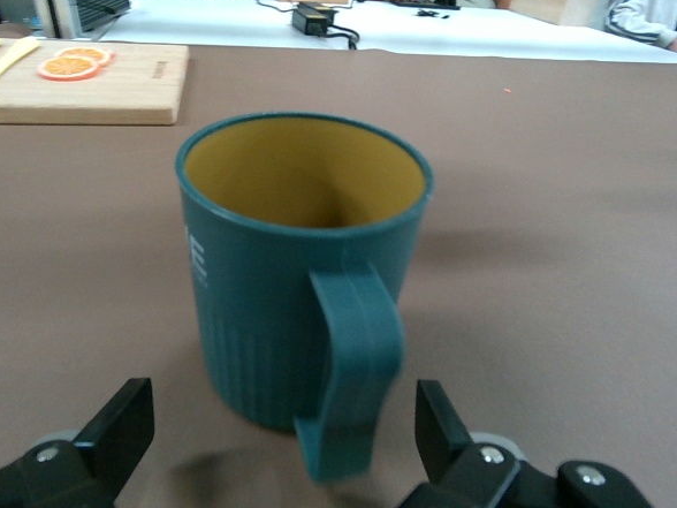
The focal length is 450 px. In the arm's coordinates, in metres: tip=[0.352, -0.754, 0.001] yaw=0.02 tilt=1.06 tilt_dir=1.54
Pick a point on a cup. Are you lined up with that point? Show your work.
Cup: at (287, 255)
Spot straight below the gripper: (284, 405)
Offset right in the picture ≈ -0.002 m
Offset up in the picture ≈ -0.005 m (as if seen from straight overhead; perspective puts the point's pixel above the landing spot)
Picture right, in the arm's axes = (cos(yaw), sin(yaw)) = (cos(0.02), sin(0.02)) = (1.000, 0.020)
Picture up, in the arm's axes = (-sin(yaw), cos(yaw)) = (-0.020, 1.000)
Move = offset right · picture right + offset up · picture up = -0.002 · (1.000, 0.020) + (-0.005) · (-0.020, 1.000) = (-0.002, -0.005) m
Target = tip + move = (0.352, -0.754) + (-0.002, -0.005) = (0.350, -0.759) m
Distance to move = √((-0.002)² + (-0.005)²) = 0.005 m
Lined up (within 0.02 m)? 0.005 < 0.02, so yes
